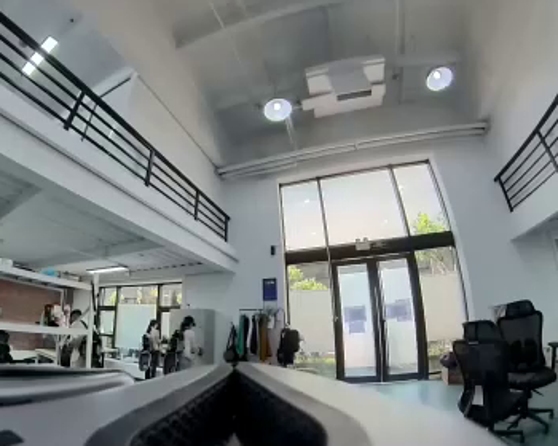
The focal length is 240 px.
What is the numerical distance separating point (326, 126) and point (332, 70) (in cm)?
162.6

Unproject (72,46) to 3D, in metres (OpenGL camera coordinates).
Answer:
(-3.118, 2.989, -2.555)

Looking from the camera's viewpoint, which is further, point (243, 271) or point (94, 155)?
point (243, 271)

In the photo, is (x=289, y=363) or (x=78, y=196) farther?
(x=289, y=363)

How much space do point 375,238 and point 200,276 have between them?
3.914 meters

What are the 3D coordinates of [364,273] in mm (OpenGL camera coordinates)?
(1749, -990, -4821)

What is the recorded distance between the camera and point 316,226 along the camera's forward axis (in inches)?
210.87

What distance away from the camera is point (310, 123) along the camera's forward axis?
5.739 meters

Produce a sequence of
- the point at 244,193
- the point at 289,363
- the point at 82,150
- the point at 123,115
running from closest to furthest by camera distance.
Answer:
the point at 82,150
the point at 123,115
the point at 289,363
the point at 244,193

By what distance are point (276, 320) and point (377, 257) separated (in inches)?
94.17

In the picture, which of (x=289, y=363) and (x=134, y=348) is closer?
(x=289, y=363)

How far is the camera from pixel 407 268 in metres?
4.679

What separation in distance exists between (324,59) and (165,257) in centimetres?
522.2

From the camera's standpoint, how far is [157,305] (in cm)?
532.3

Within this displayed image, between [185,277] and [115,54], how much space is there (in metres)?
4.733

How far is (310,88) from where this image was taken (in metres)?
4.368

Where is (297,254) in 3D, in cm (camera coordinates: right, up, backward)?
(40.5, -66.7, -520.6)

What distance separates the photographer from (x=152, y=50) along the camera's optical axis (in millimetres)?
3391

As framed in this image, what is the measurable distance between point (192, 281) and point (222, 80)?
449.1 cm

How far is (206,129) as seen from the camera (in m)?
5.034

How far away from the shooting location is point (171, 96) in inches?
155.15

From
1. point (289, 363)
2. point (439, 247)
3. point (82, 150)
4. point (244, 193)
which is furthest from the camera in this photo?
point (244, 193)

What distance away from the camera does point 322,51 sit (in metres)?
4.363
